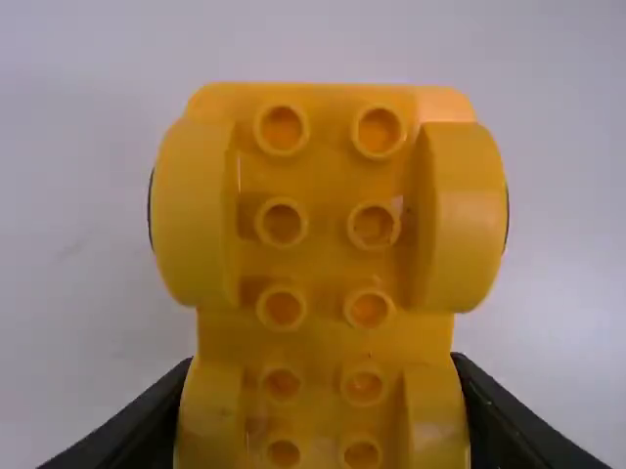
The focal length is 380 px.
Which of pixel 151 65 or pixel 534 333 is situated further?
pixel 534 333

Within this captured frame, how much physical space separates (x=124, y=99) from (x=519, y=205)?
0.537ft

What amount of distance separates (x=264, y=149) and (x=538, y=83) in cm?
15.2

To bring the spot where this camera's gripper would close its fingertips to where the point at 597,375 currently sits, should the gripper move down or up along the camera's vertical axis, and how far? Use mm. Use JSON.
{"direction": "down", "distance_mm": 28}

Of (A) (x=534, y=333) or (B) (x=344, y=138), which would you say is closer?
(B) (x=344, y=138)

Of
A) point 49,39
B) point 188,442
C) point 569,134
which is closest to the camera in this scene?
point 188,442

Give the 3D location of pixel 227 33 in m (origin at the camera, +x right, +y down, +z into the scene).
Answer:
(-0.035, -0.077, 0.143)

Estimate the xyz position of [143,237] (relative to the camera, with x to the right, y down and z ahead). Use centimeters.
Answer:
(-6.6, 0.0, 14.0)

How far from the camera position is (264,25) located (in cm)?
14.5

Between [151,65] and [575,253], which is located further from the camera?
[575,253]

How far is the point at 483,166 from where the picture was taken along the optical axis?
63 mm

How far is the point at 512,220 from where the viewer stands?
0.537 feet

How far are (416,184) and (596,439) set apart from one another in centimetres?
18.3

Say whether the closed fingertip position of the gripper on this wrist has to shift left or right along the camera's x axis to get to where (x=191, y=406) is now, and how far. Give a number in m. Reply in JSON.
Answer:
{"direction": "left", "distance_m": 0.024}

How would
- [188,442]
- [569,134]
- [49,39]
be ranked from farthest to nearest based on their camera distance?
[569,134]
[49,39]
[188,442]

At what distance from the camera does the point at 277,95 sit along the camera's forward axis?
0.07 m

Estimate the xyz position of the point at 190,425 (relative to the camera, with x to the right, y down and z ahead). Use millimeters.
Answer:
(-22, 31, 63)

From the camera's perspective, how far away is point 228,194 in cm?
6.4

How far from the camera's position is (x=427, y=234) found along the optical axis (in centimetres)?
6.4

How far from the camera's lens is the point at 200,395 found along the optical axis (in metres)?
0.07

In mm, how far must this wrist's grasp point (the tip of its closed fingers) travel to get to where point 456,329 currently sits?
87

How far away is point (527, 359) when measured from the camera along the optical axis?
167mm

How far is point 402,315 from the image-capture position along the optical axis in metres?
0.07

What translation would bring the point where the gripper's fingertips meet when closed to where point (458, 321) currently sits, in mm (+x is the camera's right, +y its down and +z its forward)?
(57, 1, 66)

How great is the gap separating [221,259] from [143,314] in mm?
96

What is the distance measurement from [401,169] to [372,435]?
5.5cm
